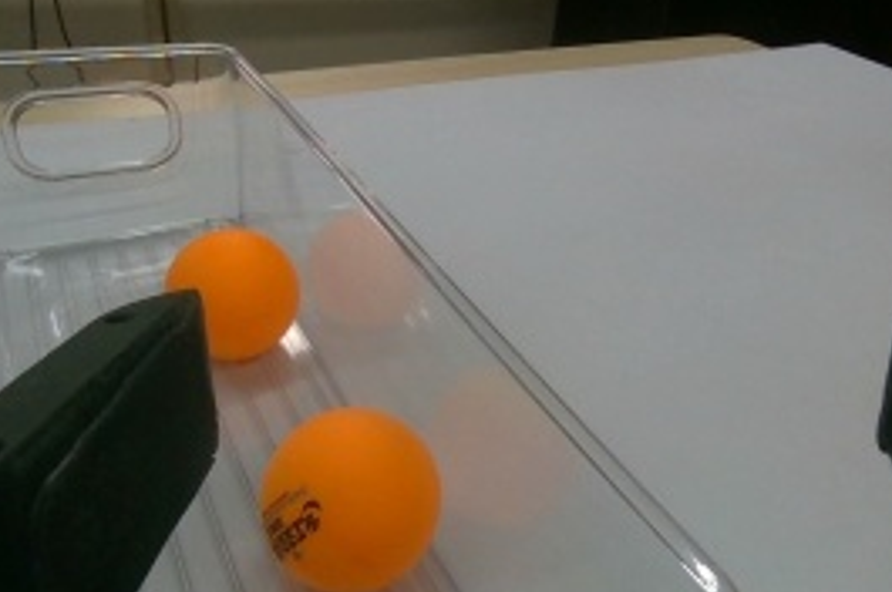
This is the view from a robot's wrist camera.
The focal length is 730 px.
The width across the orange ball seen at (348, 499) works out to 3.9 centimetres.
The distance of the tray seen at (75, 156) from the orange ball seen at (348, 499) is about 20.2 centimetres.
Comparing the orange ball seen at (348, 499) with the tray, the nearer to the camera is the orange ball.
